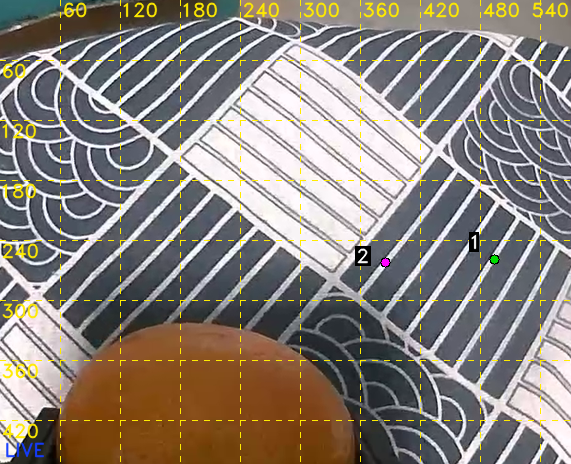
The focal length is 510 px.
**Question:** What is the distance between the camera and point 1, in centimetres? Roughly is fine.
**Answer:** Point 1 lies at roughly 18 centimetres from the camera.

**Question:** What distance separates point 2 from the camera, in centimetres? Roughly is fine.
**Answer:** Measured from the camera, point 2 is 18 centimetres away.

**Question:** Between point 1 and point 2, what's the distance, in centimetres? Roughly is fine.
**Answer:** Measured point to point, point 1 and point 2 are 4 centimetres apart.

